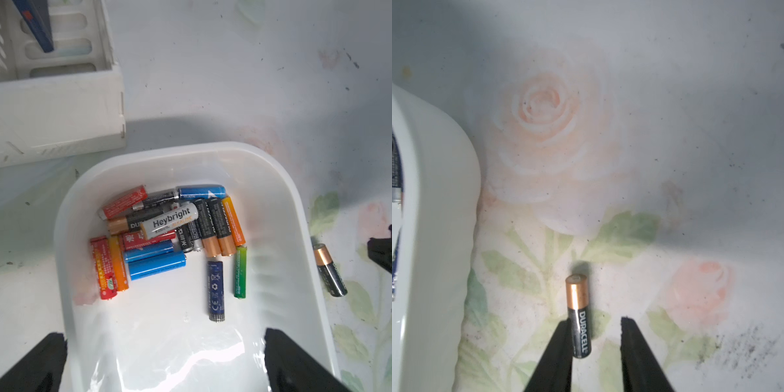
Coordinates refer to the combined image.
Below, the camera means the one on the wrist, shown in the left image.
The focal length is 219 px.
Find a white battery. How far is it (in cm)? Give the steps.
Pixel: (169, 219)
Edges: (141, 232), (196, 208)
Size in pixels = sqrt((196 - 141)^2 + (232 - 208)^2) = 60 px
Actual size ≈ 4.9 cm
Distance = focal length * actual size / size in pixels = 219 * 4.9 / 60 = 17.9 cm
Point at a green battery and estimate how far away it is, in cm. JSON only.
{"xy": [239, 271], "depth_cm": 19.7}
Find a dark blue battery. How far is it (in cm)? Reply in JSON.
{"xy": [215, 290], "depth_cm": 19.1}
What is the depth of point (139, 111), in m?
0.21
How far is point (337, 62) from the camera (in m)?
0.25
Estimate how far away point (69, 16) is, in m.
0.20
